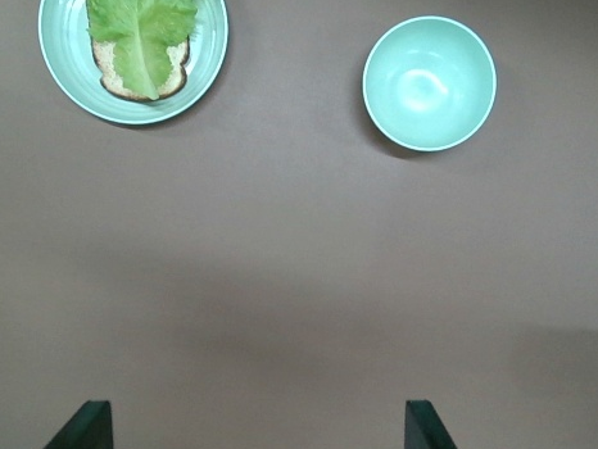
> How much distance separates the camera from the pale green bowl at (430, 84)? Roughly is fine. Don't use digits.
Fifty-four centimetres.
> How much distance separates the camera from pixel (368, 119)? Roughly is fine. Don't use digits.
Fifty-five centimetres.
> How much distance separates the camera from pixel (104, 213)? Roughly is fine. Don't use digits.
Fifty-five centimetres.
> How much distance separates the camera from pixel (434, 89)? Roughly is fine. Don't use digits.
Fifty-four centimetres.
